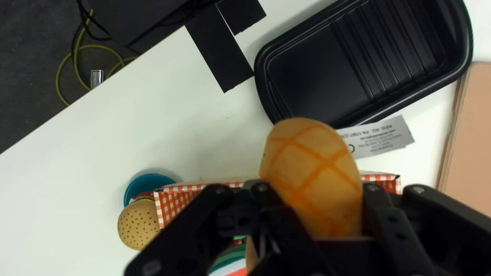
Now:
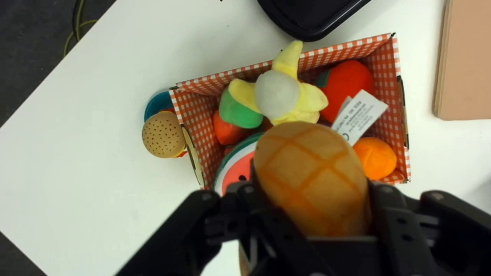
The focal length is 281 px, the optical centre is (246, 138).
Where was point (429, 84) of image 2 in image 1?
hidden
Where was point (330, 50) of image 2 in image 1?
hidden
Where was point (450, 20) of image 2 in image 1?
[452, 151]
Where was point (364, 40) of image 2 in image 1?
[367, 179]
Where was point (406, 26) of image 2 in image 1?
[408, 147]
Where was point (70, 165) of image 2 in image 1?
[33, 230]
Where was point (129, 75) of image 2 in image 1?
[116, 149]
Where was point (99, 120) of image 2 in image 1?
[75, 189]
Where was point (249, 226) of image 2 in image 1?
on the gripper
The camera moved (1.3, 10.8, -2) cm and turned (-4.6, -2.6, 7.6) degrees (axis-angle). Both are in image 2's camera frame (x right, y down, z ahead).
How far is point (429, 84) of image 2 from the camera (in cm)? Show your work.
Same point in image 1: hidden, so can't triangulate
Depth by eye ≈ 41.3 cm
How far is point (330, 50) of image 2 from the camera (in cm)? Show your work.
Same point in image 1: hidden, so can't triangulate
Depth by eye ≈ 31.4 cm
